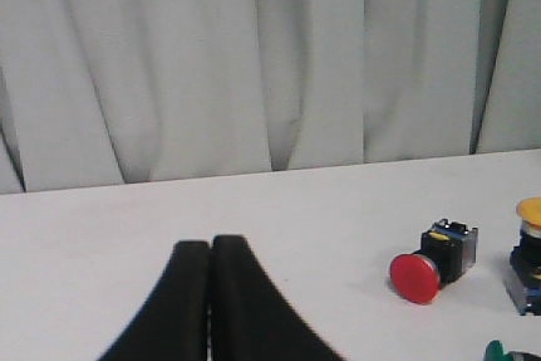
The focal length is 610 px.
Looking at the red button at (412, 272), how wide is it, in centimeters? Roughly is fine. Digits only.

4

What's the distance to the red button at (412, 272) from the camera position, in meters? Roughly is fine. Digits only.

0.47

